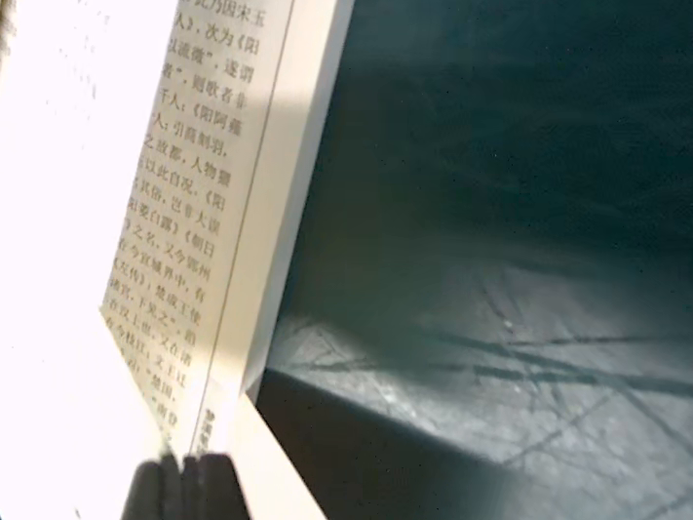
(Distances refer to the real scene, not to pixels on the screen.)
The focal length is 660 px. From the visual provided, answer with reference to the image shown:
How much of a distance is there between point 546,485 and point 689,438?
0.082 feet

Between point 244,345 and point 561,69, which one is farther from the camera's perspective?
point 244,345

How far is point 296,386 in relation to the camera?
0.528 feet

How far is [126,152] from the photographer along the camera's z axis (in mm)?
129

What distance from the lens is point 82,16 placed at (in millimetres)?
123

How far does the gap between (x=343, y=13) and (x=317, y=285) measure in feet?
0.181

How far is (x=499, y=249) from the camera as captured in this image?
0.134 meters

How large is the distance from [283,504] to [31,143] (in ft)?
0.315

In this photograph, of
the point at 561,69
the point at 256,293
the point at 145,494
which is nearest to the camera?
the point at 145,494

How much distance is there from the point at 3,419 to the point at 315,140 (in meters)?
0.119

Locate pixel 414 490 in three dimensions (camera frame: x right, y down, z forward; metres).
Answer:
(0.011, 0.043, 0.156)

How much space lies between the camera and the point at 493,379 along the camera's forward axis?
142 mm

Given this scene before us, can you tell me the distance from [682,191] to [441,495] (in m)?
0.071

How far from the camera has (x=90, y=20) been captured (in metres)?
0.122

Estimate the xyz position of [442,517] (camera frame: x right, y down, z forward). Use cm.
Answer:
(1.7, 4.8, 15.5)

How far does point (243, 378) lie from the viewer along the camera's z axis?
15.0 centimetres

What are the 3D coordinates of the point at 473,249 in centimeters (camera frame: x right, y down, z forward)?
(2.2, -0.3, 13.6)

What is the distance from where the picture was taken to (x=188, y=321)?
0.147m

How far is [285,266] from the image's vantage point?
14.9 centimetres

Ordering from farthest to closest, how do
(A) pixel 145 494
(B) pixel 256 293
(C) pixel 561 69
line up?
(B) pixel 256 293, (C) pixel 561 69, (A) pixel 145 494

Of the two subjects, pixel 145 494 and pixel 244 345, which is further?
pixel 244 345

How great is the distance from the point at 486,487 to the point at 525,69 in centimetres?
7.6

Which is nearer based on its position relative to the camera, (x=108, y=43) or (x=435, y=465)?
(x=108, y=43)
